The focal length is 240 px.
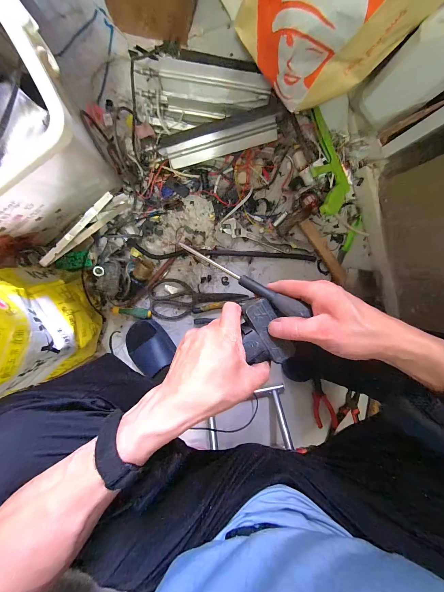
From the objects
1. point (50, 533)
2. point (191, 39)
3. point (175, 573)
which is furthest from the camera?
point (191, 39)

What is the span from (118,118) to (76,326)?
0.505 metres

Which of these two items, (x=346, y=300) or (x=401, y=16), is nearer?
(x=346, y=300)

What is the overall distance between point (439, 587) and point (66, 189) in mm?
729

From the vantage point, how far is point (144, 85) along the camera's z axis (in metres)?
0.593

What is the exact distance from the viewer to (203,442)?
2.419ft

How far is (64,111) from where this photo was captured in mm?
311

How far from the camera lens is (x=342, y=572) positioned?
20.3 cm

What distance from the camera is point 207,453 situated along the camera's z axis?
385 mm

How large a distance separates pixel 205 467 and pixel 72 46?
948 mm

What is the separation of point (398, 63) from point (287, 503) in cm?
72.2

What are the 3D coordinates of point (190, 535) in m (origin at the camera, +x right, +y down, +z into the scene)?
(-0.042, 0.316, 0.321)

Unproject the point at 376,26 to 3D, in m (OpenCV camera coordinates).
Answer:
(0.226, -0.394, 0.356)

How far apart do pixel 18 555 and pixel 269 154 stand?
749 millimetres

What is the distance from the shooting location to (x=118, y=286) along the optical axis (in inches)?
25.19

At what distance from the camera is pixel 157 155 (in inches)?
23.54

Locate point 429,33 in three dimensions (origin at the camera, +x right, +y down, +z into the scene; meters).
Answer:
(0.316, -0.398, 0.370)

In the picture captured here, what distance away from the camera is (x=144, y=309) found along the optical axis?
67.1 cm

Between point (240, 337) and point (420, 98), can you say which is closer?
point (240, 337)

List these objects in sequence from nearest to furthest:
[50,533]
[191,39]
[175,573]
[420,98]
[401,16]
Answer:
[50,533] → [175,573] → [401,16] → [420,98] → [191,39]

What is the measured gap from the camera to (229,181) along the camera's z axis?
0.611 metres

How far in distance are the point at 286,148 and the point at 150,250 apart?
43.8cm

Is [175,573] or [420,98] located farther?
[420,98]
